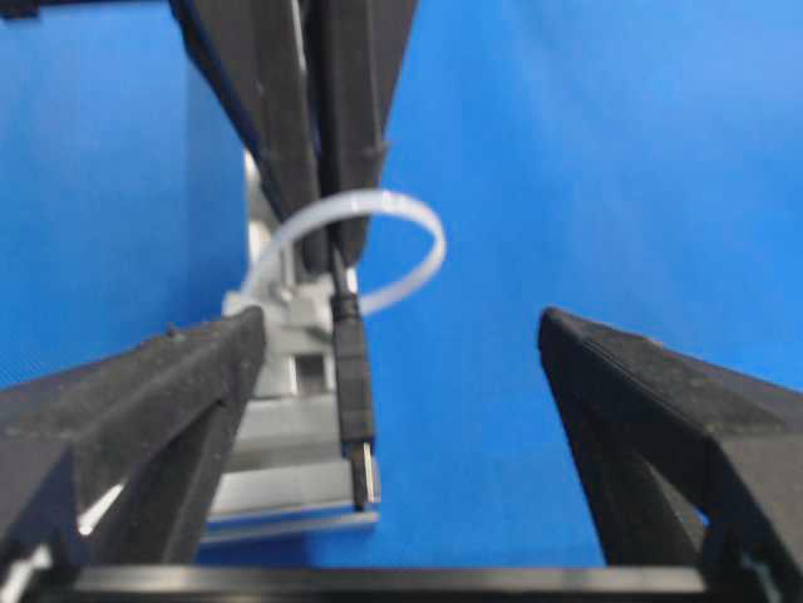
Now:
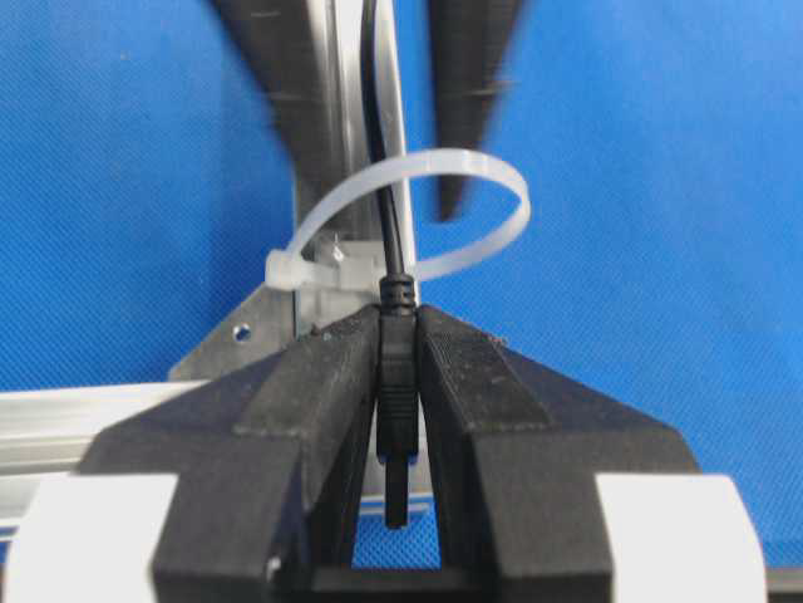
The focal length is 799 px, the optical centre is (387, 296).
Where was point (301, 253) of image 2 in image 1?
[252, 292]
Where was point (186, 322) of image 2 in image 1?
hidden
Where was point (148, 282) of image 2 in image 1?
[122, 333]
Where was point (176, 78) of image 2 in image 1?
[149, 160]
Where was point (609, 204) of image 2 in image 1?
[532, 257]
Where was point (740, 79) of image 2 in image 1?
[645, 149]
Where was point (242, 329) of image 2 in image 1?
hidden
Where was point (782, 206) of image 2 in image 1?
[685, 255]
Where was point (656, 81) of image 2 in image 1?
[572, 152]
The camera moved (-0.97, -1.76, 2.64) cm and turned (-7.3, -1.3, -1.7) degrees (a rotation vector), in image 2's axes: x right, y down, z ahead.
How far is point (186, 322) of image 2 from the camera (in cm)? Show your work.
In image 1: hidden, so can't triangulate
Estimated depth ≈ 20.9 cm
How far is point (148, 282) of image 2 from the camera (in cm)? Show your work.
In image 1: (122, 333)
Lens distortion: small
With the camera's turn undone = (122, 333) rotated by (7.3, 1.3, 1.7) degrees = (142, 224)
Shift in y = 224 - 282 = -58 px
Pixels from centre = 224 - 296 = -72 px
Depth = (focal length * move down - pixels from centre * move ahead) / shift = (799 * (-1.76) - (-72) * 2.64) / (-58) = (-1406.24 - (-190.08)) / (-58) = -1216.16 / (-58) = 21.0 cm
